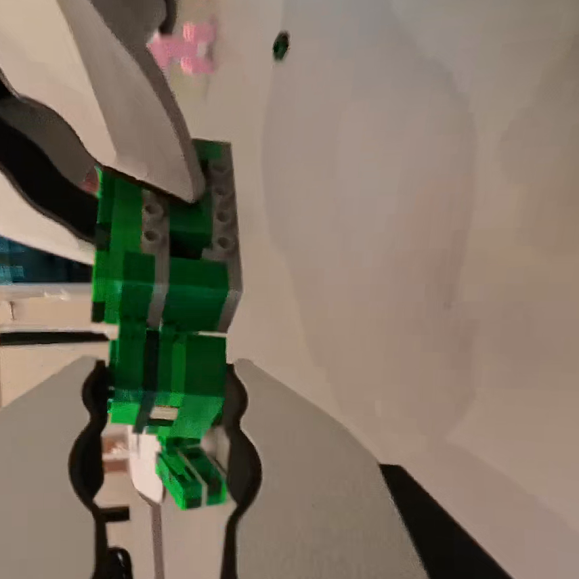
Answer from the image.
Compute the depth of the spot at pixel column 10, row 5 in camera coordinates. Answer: The distance between the lens and the spot at pixel column 10, row 5 is 110 mm.
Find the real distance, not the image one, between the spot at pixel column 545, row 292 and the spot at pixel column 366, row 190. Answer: A straight line from the spot at pixel column 545, row 292 to the spot at pixel column 366, row 190 would be 80 mm long.
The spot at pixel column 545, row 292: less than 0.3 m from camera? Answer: Yep
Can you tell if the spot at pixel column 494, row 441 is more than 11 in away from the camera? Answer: Nope
